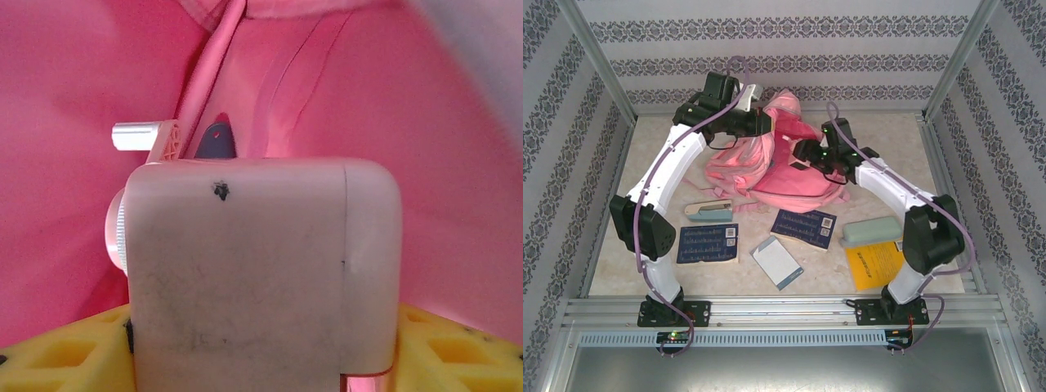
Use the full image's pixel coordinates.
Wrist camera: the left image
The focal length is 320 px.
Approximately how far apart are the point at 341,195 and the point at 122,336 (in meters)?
0.056

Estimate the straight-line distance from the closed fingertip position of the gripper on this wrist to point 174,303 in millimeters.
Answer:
35

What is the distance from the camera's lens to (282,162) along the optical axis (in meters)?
0.069

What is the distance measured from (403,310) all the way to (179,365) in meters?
0.055

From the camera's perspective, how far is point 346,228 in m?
0.064

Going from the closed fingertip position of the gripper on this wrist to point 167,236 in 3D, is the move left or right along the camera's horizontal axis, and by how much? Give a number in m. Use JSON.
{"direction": "left", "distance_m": 0.020}

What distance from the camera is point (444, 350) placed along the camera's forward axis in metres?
0.066

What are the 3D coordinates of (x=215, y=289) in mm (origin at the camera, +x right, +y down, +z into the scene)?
(-10, 19, 67)

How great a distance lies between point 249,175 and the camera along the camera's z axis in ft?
0.215

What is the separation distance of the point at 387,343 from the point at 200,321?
4.0 cm

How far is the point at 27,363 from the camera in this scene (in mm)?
60

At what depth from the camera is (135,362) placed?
73 mm

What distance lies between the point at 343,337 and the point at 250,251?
0.027 meters

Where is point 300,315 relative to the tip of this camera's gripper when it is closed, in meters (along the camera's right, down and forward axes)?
(0.007, -0.011, -0.027)

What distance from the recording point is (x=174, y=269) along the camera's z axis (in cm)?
6.7

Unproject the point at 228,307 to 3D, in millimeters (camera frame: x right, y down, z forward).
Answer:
(-7, 23, 67)

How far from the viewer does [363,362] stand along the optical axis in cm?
6.1

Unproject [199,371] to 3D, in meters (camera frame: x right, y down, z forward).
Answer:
(-0.013, 0.036, 0.068)

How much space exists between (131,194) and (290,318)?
0.138ft

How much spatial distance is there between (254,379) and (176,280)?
0.027m

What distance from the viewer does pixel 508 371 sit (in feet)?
0.189
